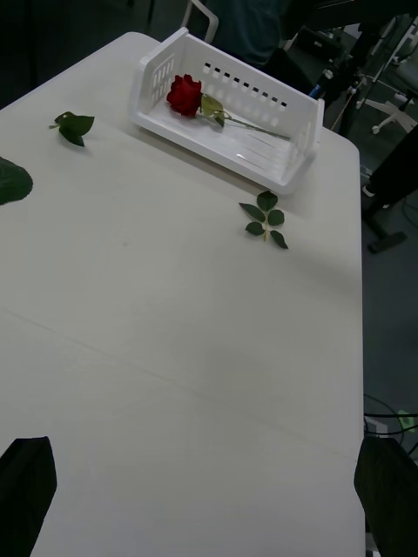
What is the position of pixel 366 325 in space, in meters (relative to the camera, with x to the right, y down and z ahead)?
(0.805, 0.239, 1.722)

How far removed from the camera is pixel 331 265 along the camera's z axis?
0.650 metres

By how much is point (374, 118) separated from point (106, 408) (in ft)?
12.996

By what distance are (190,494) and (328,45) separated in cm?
463.2

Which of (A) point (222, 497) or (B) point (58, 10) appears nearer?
(A) point (222, 497)

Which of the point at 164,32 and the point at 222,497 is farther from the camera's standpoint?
the point at 164,32

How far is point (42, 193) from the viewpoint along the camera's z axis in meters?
0.520

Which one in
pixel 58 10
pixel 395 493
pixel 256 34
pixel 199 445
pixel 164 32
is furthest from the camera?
pixel 164 32

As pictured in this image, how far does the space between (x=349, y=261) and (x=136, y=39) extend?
81.1 centimetres

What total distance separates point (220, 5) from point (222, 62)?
842 mm

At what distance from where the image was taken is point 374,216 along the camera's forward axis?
2320 mm

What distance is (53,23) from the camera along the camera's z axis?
230.1cm

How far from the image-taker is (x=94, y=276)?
1.541 ft

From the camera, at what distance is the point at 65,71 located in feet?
2.365

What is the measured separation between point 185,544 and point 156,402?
14.1 centimetres

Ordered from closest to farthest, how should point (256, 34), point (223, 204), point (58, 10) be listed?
point (223, 204)
point (256, 34)
point (58, 10)

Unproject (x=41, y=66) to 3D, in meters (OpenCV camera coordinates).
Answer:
(-0.984, -1.263, 2.004)

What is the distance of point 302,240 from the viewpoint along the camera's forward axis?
2.175 feet

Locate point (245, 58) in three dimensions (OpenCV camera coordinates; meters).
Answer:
(0.165, -0.961, 1.474)

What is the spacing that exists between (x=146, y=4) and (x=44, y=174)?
3.333m

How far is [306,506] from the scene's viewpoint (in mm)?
393

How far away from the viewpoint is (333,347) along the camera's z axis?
21.26 inches
